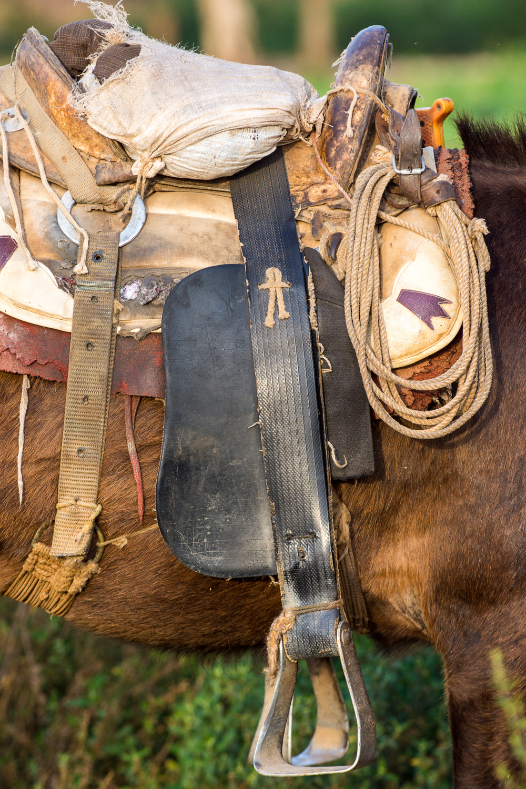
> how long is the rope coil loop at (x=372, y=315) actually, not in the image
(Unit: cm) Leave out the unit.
28.1
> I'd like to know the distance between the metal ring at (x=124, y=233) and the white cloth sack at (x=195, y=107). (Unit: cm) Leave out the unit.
14.8
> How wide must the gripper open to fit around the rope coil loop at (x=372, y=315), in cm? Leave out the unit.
14.0
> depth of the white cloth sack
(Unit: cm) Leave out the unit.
97.4
